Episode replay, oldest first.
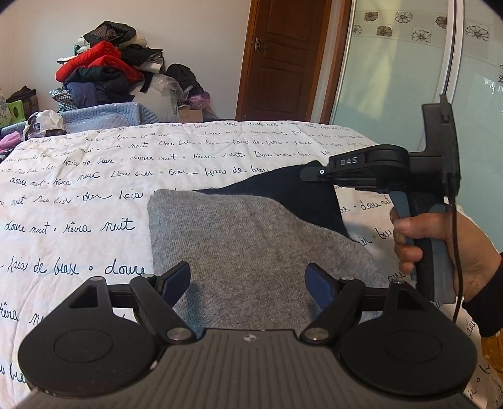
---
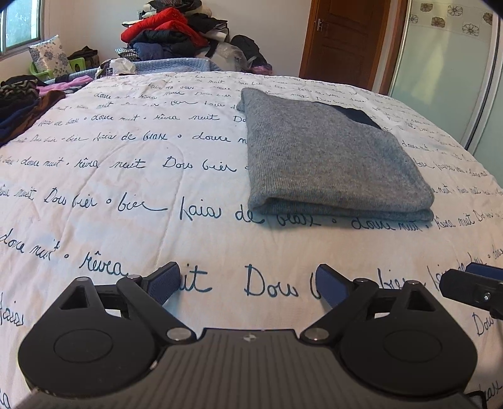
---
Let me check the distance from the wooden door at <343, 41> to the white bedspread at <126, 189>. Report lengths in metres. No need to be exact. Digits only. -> 2.69
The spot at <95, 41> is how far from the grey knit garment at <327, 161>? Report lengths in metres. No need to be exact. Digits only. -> 2.98
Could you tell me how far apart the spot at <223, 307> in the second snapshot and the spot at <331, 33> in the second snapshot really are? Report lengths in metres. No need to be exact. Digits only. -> 2.69
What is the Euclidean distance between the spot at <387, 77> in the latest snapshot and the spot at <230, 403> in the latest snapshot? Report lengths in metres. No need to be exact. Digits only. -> 1.78
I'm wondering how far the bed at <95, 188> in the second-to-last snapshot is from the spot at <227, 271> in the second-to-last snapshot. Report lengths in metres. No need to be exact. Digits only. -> 0.27
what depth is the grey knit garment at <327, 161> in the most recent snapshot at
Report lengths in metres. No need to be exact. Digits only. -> 0.22
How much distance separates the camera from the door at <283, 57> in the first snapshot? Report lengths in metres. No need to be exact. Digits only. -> 2.08
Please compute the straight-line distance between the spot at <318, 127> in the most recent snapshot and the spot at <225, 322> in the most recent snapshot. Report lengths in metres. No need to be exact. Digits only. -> 0.22
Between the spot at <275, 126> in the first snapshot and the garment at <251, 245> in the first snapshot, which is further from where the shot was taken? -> spot at <275, 126> in the first snapshot
